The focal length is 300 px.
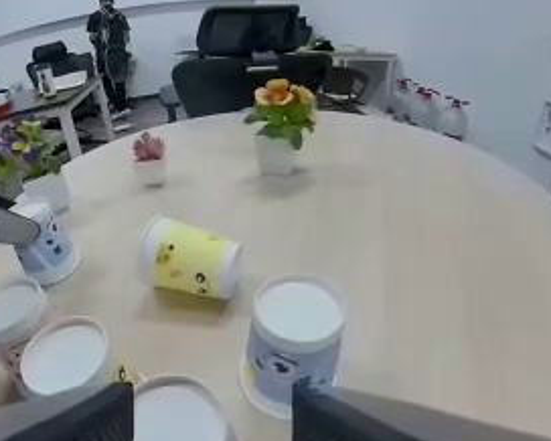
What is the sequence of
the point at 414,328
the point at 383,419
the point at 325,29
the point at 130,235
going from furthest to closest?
1. the point at 325,29
2. the point at 130,235
3. the point at 414,328
4. the point at 383,419

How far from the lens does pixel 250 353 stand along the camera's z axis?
0.188 metres

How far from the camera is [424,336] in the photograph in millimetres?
253

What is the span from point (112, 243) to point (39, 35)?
4.915 meters

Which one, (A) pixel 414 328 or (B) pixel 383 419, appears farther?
(A) pixel 414 328

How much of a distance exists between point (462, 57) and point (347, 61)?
115.3 cm

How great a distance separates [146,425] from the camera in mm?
106

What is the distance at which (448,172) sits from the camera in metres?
0.537

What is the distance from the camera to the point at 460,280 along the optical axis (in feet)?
1.026

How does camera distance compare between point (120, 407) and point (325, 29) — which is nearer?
point (120, 407)

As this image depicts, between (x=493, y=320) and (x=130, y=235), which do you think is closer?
(x=493, y=320)

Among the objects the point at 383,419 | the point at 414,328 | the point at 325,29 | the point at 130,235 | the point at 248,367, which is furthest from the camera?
the point at 325,29

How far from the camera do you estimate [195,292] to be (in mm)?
258

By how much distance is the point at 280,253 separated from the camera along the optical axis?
34.1 centimetres

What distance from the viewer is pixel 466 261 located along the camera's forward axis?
338 mm

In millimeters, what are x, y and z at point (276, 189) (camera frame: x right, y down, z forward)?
(2, -48, 469)

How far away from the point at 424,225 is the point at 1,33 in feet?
17.621

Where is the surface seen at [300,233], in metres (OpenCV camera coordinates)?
(0.031, 0.016, 0.374)

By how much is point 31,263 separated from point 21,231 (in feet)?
0.172

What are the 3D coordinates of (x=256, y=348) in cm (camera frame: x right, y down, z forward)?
(-1.0, 7.7, 17.6)

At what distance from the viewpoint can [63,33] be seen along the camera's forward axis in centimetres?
330.5

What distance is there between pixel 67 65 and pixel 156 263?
110.22 inches

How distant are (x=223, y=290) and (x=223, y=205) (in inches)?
7.47
